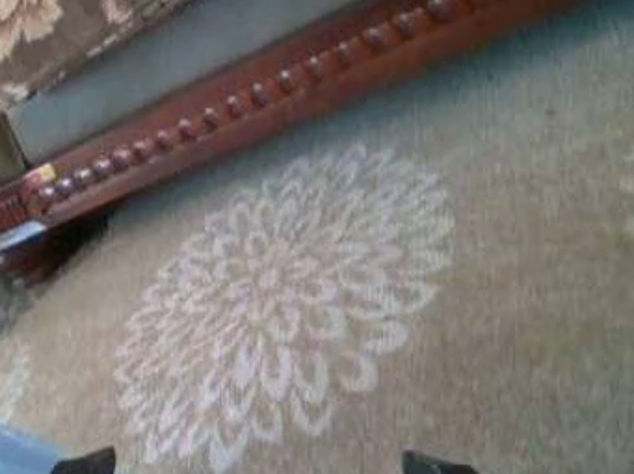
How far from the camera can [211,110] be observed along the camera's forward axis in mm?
841

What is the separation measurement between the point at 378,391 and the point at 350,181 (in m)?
0.310

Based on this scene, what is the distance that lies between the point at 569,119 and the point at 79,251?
0.803 metres

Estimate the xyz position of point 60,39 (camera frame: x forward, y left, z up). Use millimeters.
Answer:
(737, 326, 189)

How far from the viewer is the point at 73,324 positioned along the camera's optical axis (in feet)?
2.950

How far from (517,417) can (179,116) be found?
1.814 feet

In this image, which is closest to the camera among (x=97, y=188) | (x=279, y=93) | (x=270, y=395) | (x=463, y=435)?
(x=463, y=435)

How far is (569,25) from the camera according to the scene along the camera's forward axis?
33.67 inches

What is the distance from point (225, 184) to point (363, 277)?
14.71 inches

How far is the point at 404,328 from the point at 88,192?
1.821 ft

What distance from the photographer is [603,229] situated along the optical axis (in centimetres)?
59.7

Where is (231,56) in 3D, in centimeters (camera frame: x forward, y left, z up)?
(81.9, 11.8, 18.3)

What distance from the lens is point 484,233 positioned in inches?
25.86

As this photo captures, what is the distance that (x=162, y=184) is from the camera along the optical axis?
109.9 cm

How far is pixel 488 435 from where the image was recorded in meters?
0.498

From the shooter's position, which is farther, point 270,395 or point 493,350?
point 270,395

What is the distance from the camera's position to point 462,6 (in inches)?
29.41

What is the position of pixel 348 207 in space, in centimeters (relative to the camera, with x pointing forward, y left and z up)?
(79.4, -3.7, 2.8)

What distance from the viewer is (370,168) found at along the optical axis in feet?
2.746

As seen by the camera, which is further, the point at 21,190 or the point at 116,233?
the point at 116,233

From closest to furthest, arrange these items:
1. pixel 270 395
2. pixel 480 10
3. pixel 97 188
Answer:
1. pixel 270 395
2. pixel 480 10
3. pixel 97 188

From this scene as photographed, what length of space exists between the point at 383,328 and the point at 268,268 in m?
0.204

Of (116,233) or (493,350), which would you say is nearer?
(493,350)
